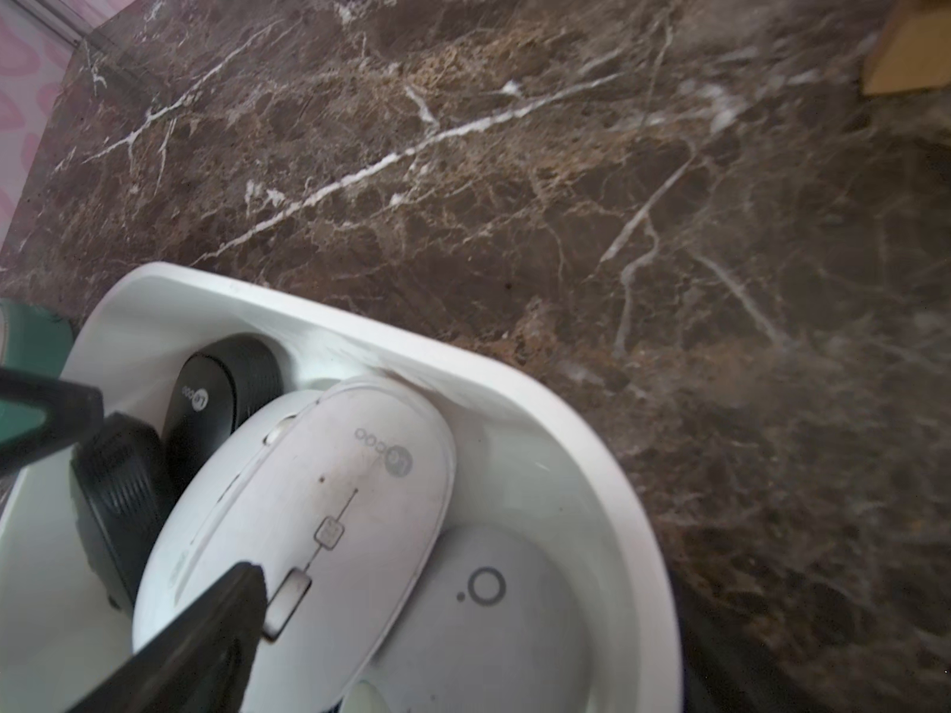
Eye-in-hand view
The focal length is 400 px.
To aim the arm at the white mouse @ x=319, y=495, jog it 1.4 in to the left and 0.1 in up.
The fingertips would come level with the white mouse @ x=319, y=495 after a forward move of 0.9 in.
